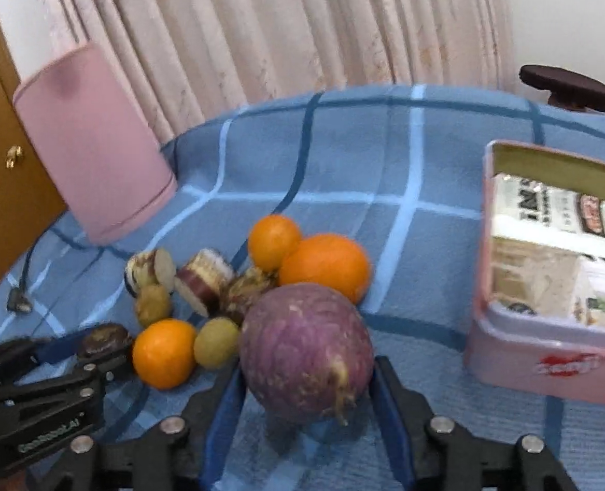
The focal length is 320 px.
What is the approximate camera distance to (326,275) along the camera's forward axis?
149mm

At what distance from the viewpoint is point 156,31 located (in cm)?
70.6

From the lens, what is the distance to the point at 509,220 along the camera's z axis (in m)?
0.179

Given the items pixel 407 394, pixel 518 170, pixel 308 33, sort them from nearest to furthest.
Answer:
pixel 407 394, pixel 518 170, pixel 308 33

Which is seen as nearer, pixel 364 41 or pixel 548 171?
pixel 548 171

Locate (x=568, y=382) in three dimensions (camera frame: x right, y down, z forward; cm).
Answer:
(10.8, 5.1, 8.5)

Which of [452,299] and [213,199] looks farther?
[213,199]

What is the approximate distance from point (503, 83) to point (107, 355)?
2.433 meters

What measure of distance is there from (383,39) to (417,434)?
140.4 centimetres

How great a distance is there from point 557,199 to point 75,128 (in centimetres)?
43.1

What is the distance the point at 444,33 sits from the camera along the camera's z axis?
1.282 metres

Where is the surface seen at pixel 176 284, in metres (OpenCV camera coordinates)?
(-0.078, 0.023, 0.184)

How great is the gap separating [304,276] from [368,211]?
0.095m

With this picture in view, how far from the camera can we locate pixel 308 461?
0.347 feet

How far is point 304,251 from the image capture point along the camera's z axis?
0.159 m

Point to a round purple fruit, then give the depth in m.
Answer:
(305, 345), 0.088 m

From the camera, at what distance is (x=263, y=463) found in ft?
0.357

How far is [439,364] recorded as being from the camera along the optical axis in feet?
0.414

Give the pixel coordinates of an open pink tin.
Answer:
(574, 376)
